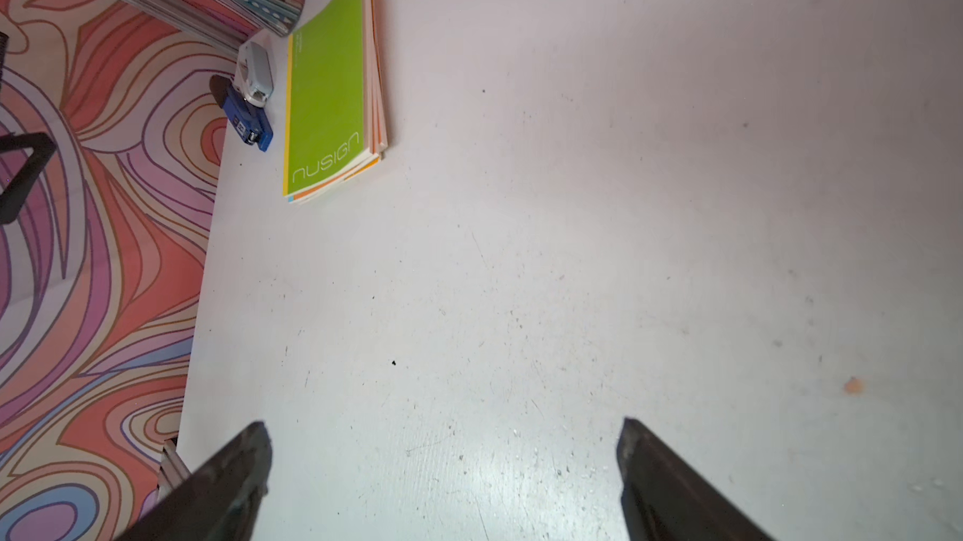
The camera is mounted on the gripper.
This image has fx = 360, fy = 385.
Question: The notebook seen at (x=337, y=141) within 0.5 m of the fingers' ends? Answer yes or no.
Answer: Yes.

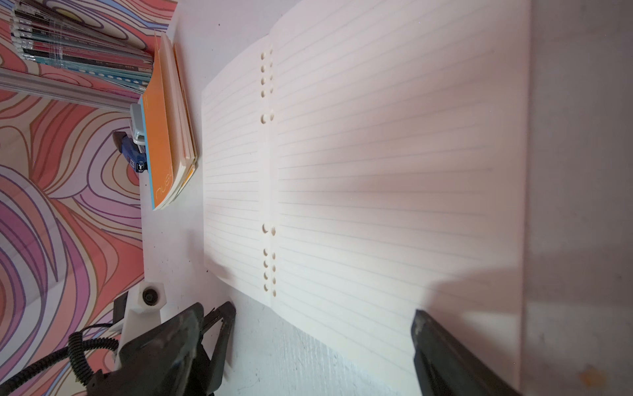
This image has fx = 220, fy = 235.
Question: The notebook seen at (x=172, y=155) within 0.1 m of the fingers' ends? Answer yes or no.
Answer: No.

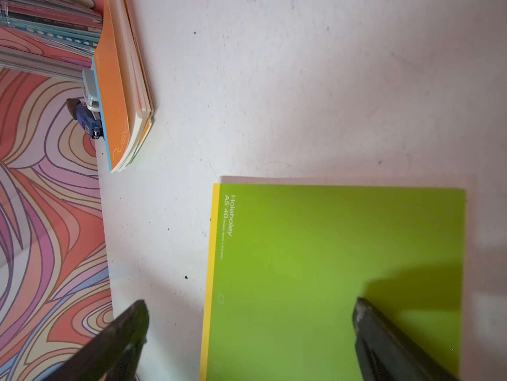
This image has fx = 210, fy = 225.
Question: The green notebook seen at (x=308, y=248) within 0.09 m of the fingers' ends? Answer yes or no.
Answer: Yes.

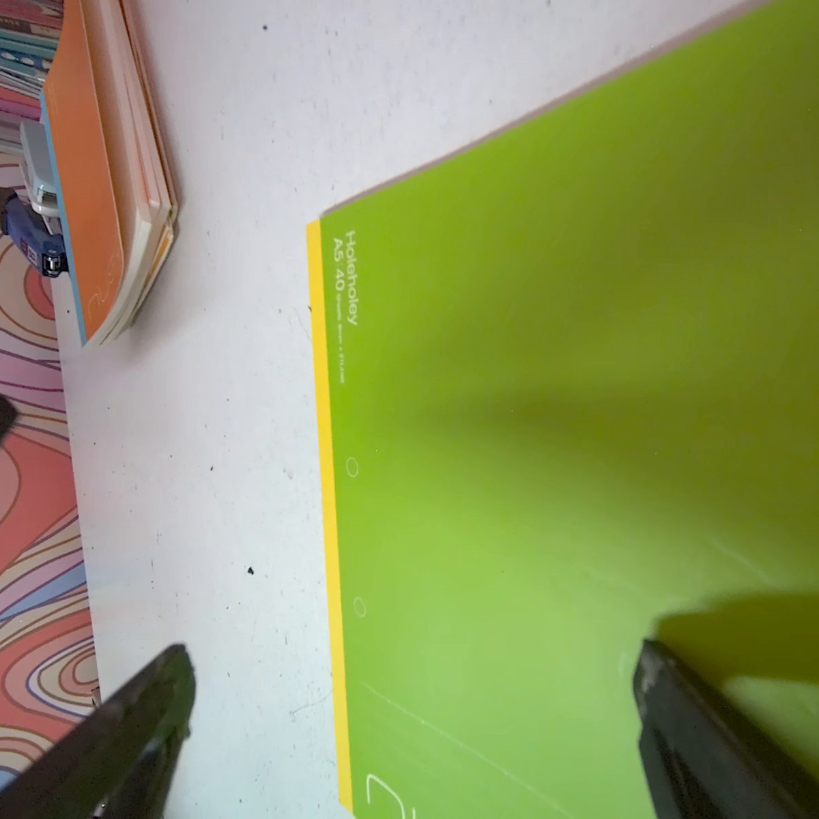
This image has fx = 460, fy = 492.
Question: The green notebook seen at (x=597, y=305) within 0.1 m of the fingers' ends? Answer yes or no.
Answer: Yes.

